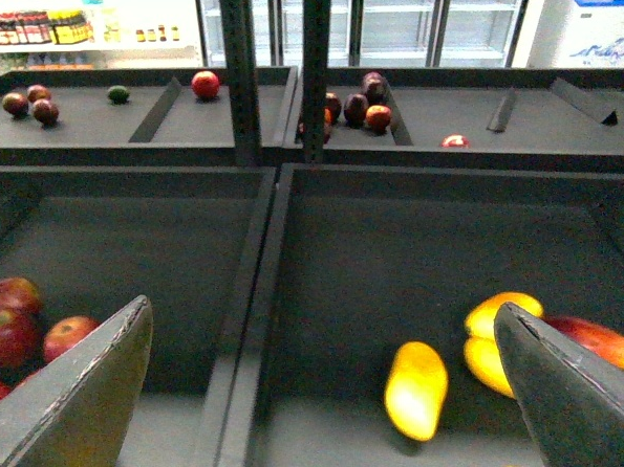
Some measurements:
Looking at the gripper, is the mango at column 414, row 387 off to its left or its right? right
Distance the end effector must still advance to draw even with the mango at column 414, row 387 (cm)? Round it. 22 cm
